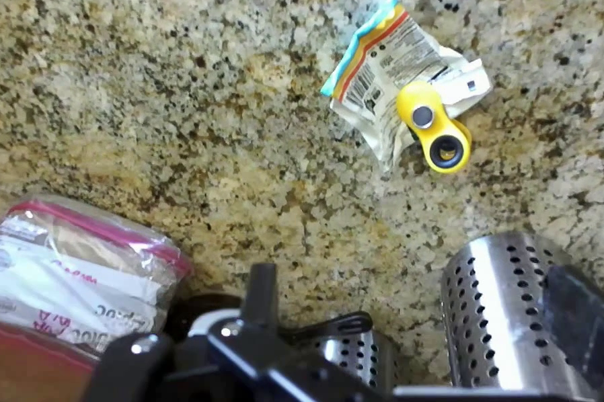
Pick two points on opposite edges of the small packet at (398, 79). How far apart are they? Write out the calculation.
Physical span ≈ 8.4 cm
Edges: (347, 122), (439, 46)
Apparent span = √((439 - 347)² + (122 - 46)²) = 119 px
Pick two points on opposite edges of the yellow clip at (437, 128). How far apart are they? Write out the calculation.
Physical span ≈ 7.4 cm
Edges: (410, 83), (461, 168)
Apparent span = √((461 - 410)² + (168 - 83)²) = 99 px
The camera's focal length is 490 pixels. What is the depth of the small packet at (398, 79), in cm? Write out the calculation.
Depth = focal length × physical span / apparent span = 490 × 8.4 / 119 = 34.6 cm
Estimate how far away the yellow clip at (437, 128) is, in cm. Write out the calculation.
Depth = focal length × physical span / apparent span = 490 × 7.4 / 99 = 36.6 cm
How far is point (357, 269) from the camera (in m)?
0.488
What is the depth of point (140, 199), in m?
0.468
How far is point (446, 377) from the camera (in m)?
0.571
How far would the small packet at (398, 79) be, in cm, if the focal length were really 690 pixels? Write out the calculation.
Depth = focal length × physical span / apparent span = 690 × 8.4 / 119 = 48.7 cm
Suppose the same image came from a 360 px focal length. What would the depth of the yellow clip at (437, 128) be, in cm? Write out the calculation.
Depth = focal length × physical span / apparent span = 360 × 7.4 / 99 = 26.9 cm
